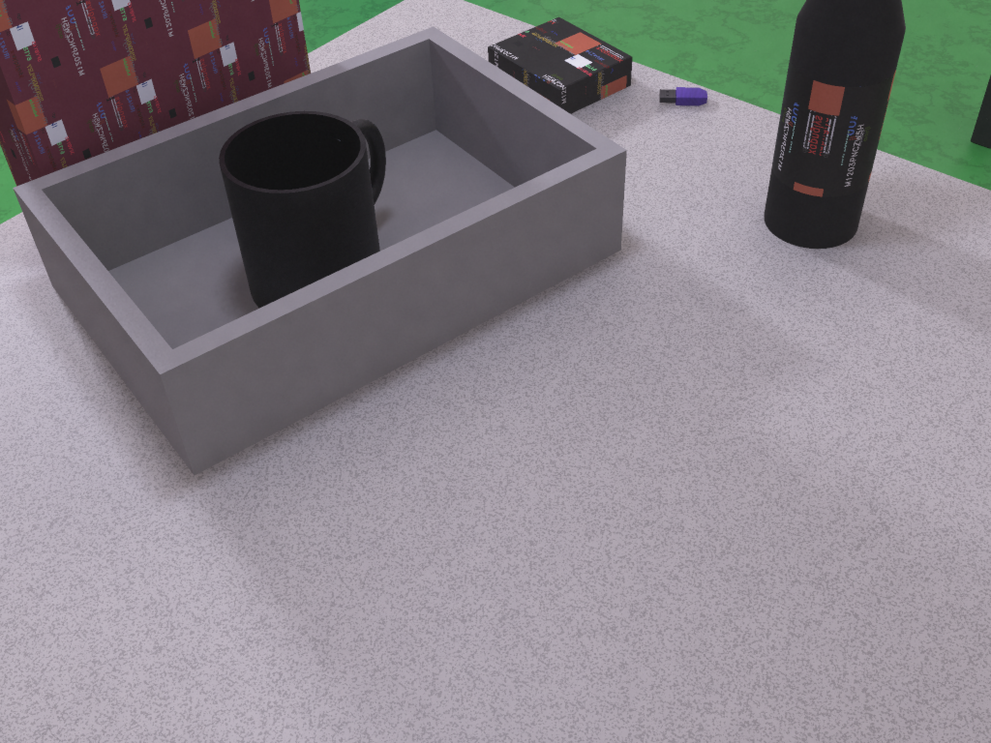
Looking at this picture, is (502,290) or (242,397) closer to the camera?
(242,397)

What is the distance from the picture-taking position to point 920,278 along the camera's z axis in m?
0.688

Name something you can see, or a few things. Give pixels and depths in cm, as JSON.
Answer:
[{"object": "plug", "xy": [684, 96], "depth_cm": 83.2}, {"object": "mug", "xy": [308, 218], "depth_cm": 61.9}]

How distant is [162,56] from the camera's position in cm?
69.1

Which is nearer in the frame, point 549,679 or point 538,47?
point 549,679

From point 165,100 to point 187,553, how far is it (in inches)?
12.07

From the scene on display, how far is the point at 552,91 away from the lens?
0.819 meters

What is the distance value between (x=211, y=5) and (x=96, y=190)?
0.136 meters

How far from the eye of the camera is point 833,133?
652 mm

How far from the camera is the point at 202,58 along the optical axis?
71.3cm

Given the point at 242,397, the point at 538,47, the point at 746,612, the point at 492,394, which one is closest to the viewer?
the point at 746,612

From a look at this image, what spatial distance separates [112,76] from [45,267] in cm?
12.4

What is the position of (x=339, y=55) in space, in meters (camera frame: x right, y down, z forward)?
(-0.126, -0.255, 0.907)

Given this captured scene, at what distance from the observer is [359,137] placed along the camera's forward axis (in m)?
0.642

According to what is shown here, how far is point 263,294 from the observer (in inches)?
26.27

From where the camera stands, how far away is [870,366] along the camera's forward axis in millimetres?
635

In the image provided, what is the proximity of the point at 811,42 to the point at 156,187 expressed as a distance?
1.315 feet

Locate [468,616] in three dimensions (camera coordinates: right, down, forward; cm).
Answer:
(-1.2, 11.5, 52.6)
